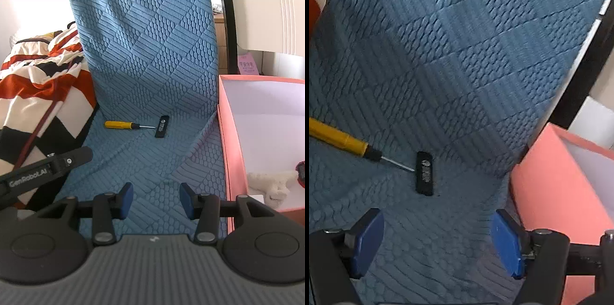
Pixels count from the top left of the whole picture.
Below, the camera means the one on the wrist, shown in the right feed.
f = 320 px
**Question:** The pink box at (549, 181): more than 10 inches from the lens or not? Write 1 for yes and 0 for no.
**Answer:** 1

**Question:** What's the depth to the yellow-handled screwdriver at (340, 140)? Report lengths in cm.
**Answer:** Its depth is about 39.2 centimeters.

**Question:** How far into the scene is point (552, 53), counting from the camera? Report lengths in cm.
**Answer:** Somewhere near 43.5 centimeters.

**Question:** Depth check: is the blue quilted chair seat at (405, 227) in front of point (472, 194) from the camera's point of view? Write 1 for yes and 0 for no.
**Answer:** 1

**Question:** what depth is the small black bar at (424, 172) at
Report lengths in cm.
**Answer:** 43.3 centimeters or so.

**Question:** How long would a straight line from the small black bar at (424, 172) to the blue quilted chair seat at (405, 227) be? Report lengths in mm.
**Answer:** Estimated: 104 millimeters.

